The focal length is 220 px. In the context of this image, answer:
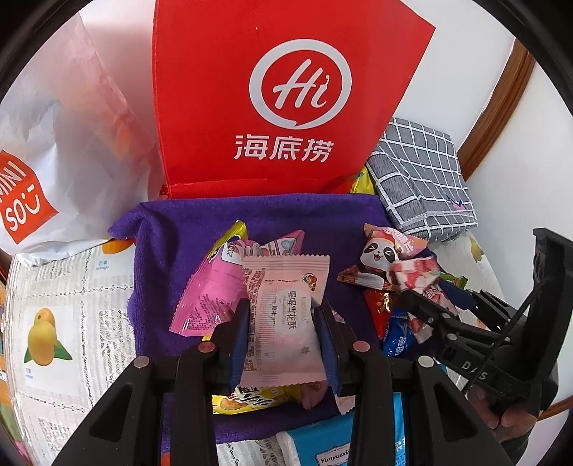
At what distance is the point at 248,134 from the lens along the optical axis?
16.6cm

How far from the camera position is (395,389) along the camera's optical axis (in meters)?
0.063

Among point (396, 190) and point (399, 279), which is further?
point (396, 190)

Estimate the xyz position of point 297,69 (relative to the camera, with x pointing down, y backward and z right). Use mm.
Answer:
(-132, -121, 11)

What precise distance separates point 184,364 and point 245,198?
0.580ft

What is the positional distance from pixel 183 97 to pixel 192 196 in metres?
0.105

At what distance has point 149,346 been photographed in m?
0.128

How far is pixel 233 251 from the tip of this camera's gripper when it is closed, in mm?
47

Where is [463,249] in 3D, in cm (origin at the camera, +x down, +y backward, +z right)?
(0.1, -33.5, 36.6)

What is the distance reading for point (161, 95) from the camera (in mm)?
110

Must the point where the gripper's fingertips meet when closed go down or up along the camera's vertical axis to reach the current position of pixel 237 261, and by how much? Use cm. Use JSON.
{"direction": "up", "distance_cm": 2.7}

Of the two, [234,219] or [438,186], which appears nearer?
[234,219]

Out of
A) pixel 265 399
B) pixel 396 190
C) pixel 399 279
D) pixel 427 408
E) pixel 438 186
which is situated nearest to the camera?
pixel 427 408

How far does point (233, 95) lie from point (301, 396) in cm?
22.7

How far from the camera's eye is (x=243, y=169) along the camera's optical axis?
0.654ft

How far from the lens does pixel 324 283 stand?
11.5 cm

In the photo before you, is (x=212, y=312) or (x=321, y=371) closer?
(x=321, y=371)

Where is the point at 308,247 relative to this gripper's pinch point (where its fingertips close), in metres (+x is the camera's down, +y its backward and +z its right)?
(-0.036, -0.110, 0.028)

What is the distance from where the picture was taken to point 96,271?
16.8cm

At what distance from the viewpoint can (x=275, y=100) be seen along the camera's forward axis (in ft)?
0.469

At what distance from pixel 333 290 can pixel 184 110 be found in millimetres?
211

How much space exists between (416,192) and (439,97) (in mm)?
267

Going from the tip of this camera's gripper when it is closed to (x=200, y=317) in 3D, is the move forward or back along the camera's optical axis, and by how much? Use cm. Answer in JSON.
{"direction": "forward", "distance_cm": 2.0}

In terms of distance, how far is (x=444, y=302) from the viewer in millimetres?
163

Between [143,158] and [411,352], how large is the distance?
1.121ft

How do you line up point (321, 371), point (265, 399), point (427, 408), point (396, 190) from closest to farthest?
point (427, 408) → point (321, 371) → point (265, 399) → point (396, 190)

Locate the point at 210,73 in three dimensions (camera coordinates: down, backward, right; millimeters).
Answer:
(-120, -109, -50)
